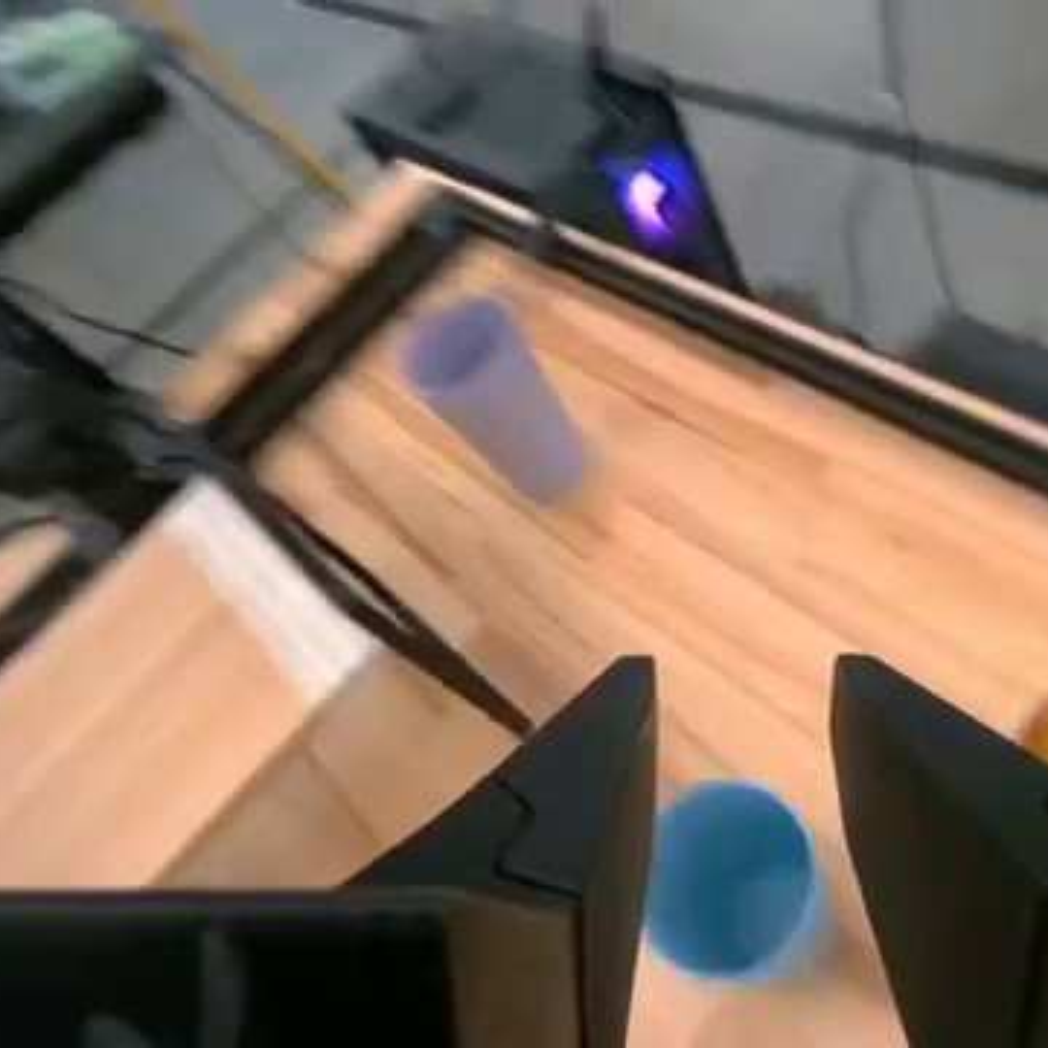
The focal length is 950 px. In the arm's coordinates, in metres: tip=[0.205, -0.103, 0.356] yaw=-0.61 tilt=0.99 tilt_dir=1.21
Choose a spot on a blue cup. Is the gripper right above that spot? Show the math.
Blue cup: at (737, 921)
Where the gripper would land: (996, 1028)
Gap right in the image: about -0.113 m
Gap up in the image: about 0.049 m
Image right, in the arm's axes = (cos(yaw), sin(yaw)) = (cos(-0.61), sin(-0.61)) = (0.820, -0.573)
Image up, in the arm's axes = (-sin(yaw), cos(yaw)) = (0.573, 0.820)
Move = gap right * image right + gap up * image up = -0.113 * (0.820, -0.573) + 0.049 * (0.573, 0.820) = (-0.065, 0.105) m
Target = tip + move = (0.205, -0.103) + (-0.065, 0.105) = (0.140, 0.002) m
Length of the move = sqrt((-0.065)^2 + 0.105^2) = 0.123 m
Lined up (within 0.02 m)? 0.123 >= 0.02, so no
